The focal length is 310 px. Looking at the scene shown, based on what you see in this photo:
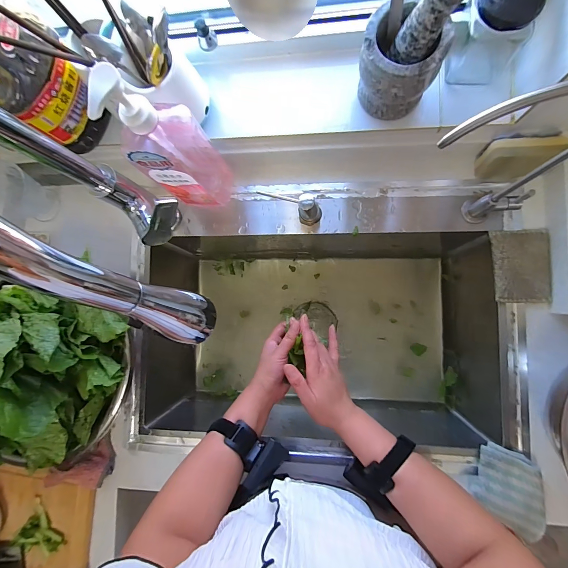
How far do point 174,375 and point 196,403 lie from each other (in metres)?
0.083

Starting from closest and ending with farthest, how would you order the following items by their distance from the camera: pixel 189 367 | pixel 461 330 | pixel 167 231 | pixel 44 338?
pixel 44 338
pixel 167 231
pixel 461 330
pixel 189 367

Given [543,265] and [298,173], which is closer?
[543,265]

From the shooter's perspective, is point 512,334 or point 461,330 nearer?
point 512,334

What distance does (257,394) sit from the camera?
0.464 m

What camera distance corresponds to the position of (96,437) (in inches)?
18.03

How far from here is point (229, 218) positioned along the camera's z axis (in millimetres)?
568

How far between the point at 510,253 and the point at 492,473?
1.118ft

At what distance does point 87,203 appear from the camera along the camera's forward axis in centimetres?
58.4

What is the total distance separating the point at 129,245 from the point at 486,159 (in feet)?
2.054

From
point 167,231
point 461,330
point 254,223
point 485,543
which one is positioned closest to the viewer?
point 485,543

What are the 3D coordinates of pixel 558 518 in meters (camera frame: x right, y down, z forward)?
(0.398, 0.340, 0.444)

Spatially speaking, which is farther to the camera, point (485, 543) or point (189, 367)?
point (189, 367)

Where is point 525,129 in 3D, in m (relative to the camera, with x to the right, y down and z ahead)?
(0.364, -0.233, 0.463)

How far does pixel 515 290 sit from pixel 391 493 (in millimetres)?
355

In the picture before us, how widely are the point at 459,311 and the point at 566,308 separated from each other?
192mm

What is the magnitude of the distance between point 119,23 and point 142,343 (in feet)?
1.573

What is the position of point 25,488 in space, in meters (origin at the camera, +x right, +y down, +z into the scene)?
(-0.467, 0.370, 0.553)

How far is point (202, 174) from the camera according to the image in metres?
0.476

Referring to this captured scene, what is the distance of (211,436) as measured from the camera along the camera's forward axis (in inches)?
16.92

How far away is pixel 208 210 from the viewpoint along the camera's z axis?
56.6 centimetres

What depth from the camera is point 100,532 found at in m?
0.537

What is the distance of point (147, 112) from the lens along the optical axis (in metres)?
0.335
